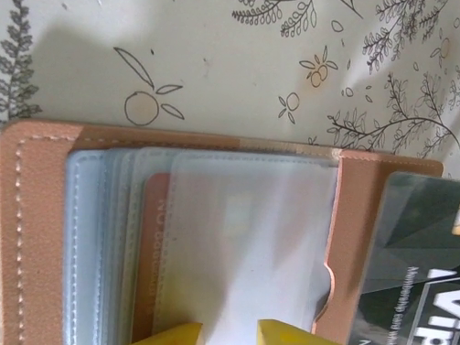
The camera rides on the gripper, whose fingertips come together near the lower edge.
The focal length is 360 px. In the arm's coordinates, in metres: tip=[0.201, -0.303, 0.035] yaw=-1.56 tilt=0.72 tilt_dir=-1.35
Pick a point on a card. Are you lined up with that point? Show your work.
Card: at (427, 281)
Where the gripper would land if it went straight down: (215, 326)
Gap right in the image: about 0.062 m
Gap up in the image: about 0.002 m
Image right, in the arm's axes = (cos(yaw), sin(yaw)) = (cos(-1.56), sin(-1.56)) = (0.011, -1.000)
Image up, in the arm's axes = (-sin(yaw), cos(yaw)) = (1.000, 0.011)
Move = gap right * image right + gap up * image up = 0.062 * (0.011, -1.000) + 0.002 * (1.000, 0.011) = (0.003, -0.062) m
Goal = tip + move = (0.201, -0.303) + (0.003, -0.062) = (0.204, -0.365) m
Length of the move = sqrt(0.003^2 + (-0.062)^2) = 0.062 m
Lined up (within 0.02 m)? 0.062 >= 0.02, so no
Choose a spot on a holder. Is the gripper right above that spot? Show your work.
Holder: at (30, 264)
Where the gripper would land if it went straight down: (215, 326)
Gap right in the image: about -0.040 m
Gap up in the image: about 0.029 m
Image right, in the arm's axes = (cos(yaw), sin(yaw)) = (cos(-1.56), sin(-1.56)) = (0.011, -1.000)
Image up, in the arm's axes = (-sin(yaw), cos(yaw)) = (1.000, 0.011)
Move = gap right * image right + gap up * image up = -0.040 * (0.011, -1.000) + 0.029 * (1.000, 0.011) = (0.029, 0.040) m
Goal = tip + move = (0.201, -0.303) + (0.029, 0.040) = (0.230, -0.263) m
Length of the move = sqrt(0.029^2 + 0.040^2) = 0.049 m
Lined up (within 0.02 m)? 0.049 >= 0.02, so no
